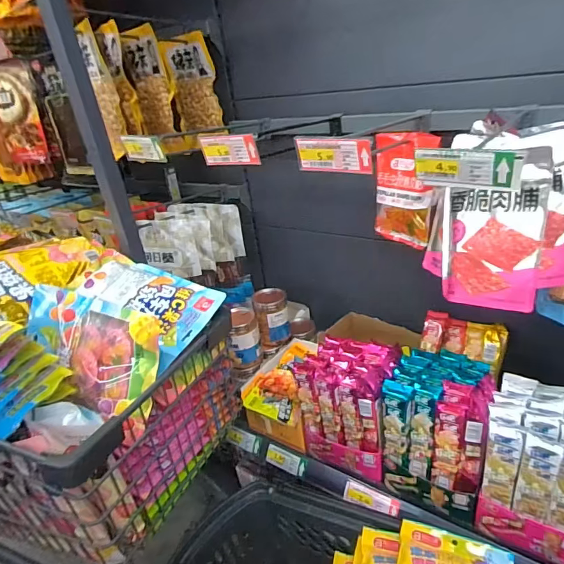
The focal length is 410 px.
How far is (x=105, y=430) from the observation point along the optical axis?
0.496m

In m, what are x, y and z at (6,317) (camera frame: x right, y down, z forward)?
(-0.435, 0.058, 0.670)

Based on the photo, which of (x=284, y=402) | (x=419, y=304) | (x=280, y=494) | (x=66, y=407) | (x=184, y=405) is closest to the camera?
(x=66, y=407)

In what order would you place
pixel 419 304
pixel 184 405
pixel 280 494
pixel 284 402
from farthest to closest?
pixel 419 304
pixel 284 402
pixel 280 494
pixel 184 405

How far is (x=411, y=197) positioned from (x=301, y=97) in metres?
0.402

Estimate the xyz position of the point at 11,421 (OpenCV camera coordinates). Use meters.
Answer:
(-0.345, 0.178, 0.535)

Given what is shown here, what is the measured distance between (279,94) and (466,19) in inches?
15.57

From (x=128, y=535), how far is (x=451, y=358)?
578 mm

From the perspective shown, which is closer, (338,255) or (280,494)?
(280,494)

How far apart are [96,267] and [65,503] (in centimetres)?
38.8

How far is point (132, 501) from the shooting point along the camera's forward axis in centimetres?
57.4

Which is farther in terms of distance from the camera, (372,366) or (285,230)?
(285,230)

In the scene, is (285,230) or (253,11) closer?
(253,11)

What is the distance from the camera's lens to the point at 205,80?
3.050 ft

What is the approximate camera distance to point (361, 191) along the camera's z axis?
3.062ft

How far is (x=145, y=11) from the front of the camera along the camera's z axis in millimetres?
886

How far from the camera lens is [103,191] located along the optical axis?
2.454 ft

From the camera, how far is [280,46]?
0.882 meters

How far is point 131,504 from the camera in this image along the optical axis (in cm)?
57.3

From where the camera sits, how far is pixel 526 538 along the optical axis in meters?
0.567

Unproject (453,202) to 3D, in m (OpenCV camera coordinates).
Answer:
(0.231, -0.106, 0.551)

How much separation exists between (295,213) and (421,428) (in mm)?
612

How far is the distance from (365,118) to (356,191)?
18.3 cm
